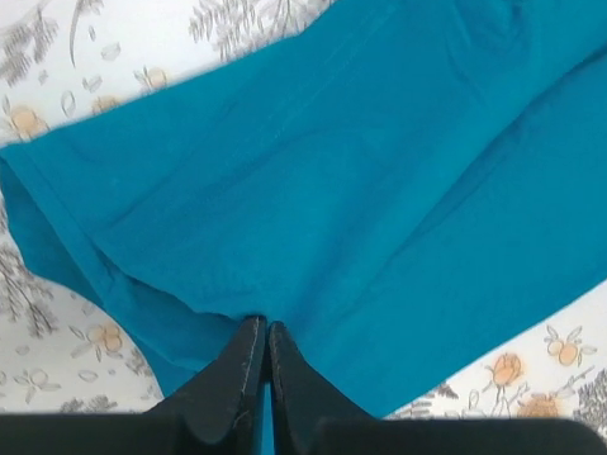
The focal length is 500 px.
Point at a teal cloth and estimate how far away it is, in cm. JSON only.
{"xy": [403, 181], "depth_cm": 23.0}
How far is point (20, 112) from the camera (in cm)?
22.6
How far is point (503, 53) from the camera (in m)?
0.233
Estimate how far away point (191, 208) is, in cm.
22.8
